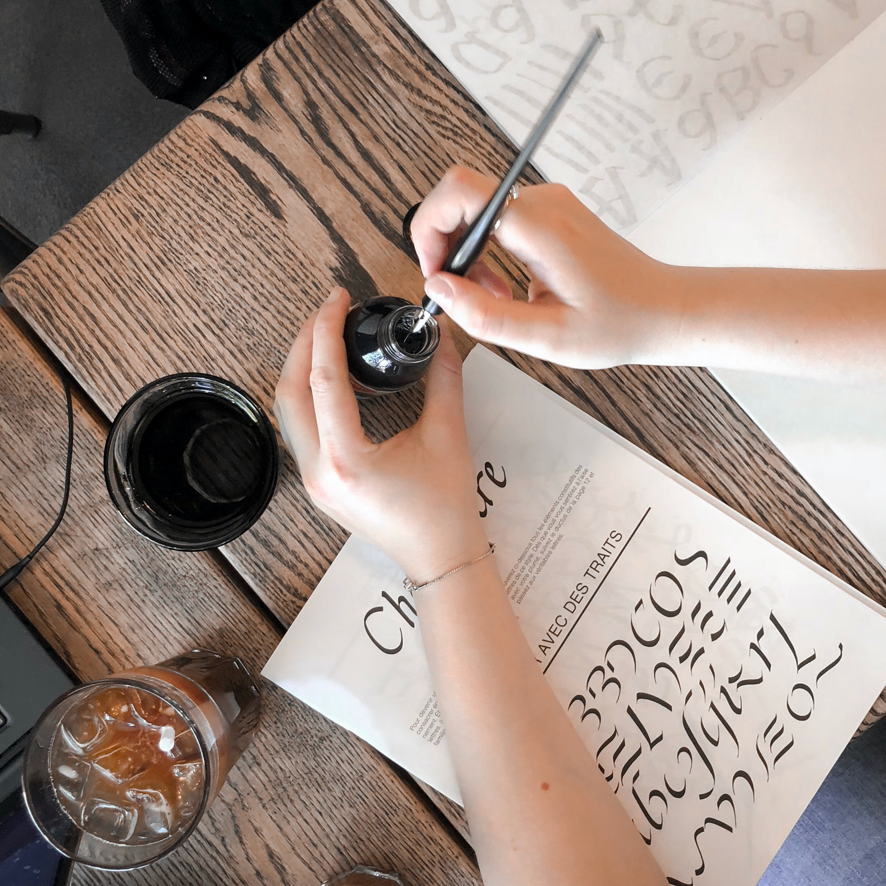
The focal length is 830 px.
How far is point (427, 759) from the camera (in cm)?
42.2
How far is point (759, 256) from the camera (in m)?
0.446
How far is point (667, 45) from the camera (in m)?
0.436
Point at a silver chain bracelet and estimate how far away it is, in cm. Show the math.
Position in the image: (446, 575)
Endpoints: (407, 589), (494, 551)
Apparent size = √((494 - 407)² + (589 - 551)²) = 95 px
Real size ≈ 4.9 cm
Depth = focal length × real size / apparent size = 830 × 4.9 / 95 = 42.8 cm
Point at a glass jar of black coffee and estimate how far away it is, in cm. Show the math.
Position in the image: (191, 461)
Endpoints: (184, 549), (197, 373)
Apparent size = √((197 - 184)² + (549 - 373)²) = 176 px
Real size ≈ 8.8 cm
Depth = focal length × real size / apparent size = 830 × 8.8 / 176 = 41.5 cm
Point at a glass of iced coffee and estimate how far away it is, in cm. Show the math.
Position in the image: (137, 757)
Endpoints: (43, 834), (247, 671)
Apparent size = √((247 - 43)² + (834 - 671)²) = 261 px
Real size ≈ 11.8 cm
Depth = focal length × real size / apparent size = 830 × 11.8 / 261 = 37.5 cm
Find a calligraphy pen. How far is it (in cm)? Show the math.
Position in the image: (508, 184)
Endpoints: (413, 333), (599, 30)
Apparent size = √((599 - 413)² + (333 - 30)²) = 356 px
Real size ≈ 14.7 cm
Depth = focal length × real size / apparent size = 830 × 14.7 / 356 = 34.3 cm
